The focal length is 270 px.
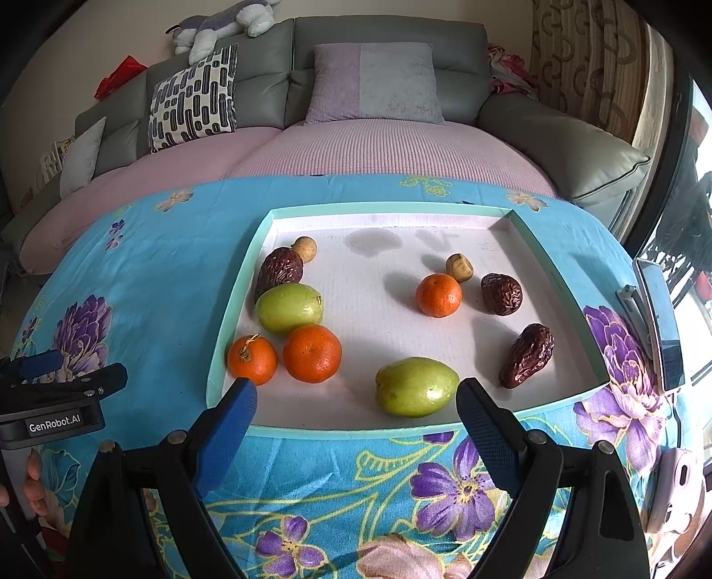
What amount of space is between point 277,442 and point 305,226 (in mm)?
230

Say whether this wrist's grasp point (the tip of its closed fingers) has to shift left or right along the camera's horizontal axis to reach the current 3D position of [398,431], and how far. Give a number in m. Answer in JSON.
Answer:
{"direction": "right", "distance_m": 0.023}

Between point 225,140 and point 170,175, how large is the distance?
250 millimetres

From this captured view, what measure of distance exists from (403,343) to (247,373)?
11.5cm

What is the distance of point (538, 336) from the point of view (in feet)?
0.54

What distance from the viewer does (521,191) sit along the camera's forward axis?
38.6 cm

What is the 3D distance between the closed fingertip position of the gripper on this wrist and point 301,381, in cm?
6.0

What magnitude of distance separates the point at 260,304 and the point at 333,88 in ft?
2.49

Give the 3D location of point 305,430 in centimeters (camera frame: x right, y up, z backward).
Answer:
(-2.8, -6.9, -14.0)

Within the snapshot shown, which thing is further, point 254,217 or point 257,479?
point 254,217

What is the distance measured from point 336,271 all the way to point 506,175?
43.8 centimetres

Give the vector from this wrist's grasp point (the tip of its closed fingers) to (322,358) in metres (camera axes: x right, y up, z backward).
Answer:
(-0.021, 0.004, -0.038)

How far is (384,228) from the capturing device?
11.83 inches

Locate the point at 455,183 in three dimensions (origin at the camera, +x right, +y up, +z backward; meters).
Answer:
(0.160, 0.195, -0.382)

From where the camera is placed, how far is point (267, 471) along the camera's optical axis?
0.14 metres

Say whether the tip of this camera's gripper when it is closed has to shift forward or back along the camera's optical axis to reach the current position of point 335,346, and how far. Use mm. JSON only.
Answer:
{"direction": "forward", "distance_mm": 46}

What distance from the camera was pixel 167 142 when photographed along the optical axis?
0.68m

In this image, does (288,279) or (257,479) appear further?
(288,279)

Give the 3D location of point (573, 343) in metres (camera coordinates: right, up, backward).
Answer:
(0.198, -0.033, -0.188)

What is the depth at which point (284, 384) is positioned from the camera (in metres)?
0.18

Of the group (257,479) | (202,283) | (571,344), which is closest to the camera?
(257,479)

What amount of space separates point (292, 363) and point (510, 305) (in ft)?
0.57

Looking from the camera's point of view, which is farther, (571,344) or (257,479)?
(571,344)

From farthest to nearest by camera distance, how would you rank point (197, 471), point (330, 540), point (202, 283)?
point (202, 283)
point (330, 540)
point (197, 471)

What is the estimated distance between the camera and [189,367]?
7.59 inches

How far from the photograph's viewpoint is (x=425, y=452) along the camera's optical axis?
0.15 metres

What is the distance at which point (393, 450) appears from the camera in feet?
0.51
